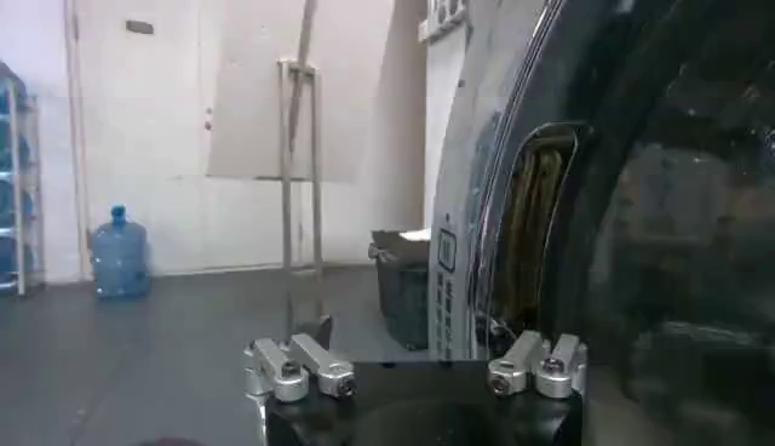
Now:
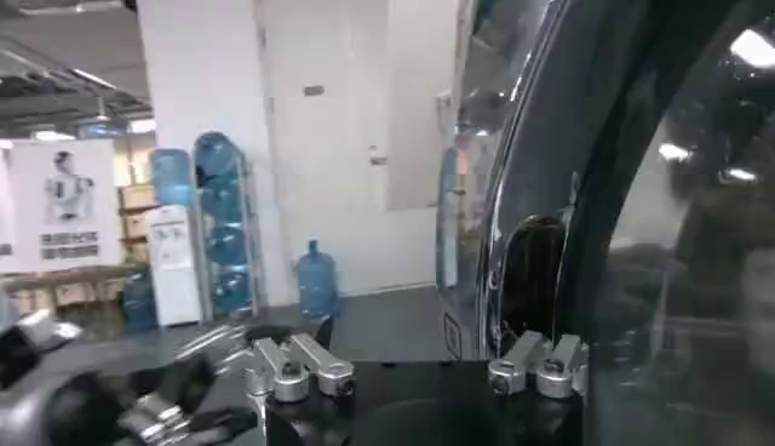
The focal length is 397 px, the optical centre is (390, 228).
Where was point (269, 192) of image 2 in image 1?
[61, 138]
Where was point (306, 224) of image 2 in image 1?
[112, 185]
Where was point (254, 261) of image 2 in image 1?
[27, 223]
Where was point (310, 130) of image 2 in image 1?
[129, 73]
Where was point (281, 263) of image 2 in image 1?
[72, 229]
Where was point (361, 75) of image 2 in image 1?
[203, 24]
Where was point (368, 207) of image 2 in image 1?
[196, 176]
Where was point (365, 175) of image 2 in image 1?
[195, 138]
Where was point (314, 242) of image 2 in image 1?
[120, 209]
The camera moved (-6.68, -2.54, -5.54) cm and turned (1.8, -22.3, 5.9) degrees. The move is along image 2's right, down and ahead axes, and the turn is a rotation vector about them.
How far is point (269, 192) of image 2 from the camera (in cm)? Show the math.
Same point in image 1: (61, 138)
Lens distortion: small
Corrected for the turn = (61, 138) rotated by (-1.8, 22.3, -5.9) degrees = (262, 188)
Parallax in x = 262 - 269 = -7 px, too small to triangulate
Estimated depth ~ 312.8 cm
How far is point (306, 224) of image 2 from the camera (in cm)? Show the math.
Same point in image 1: (112, 185)
Lens distortion: small
Corrected for the turn = (112, 185) rotated by (-1.8, 22.3, -5.9) degrees = (299, 221)
Parallax in x = 299 - 306 = -7 px, too small to triangulate
Estimated depth ~ 320.3 cm
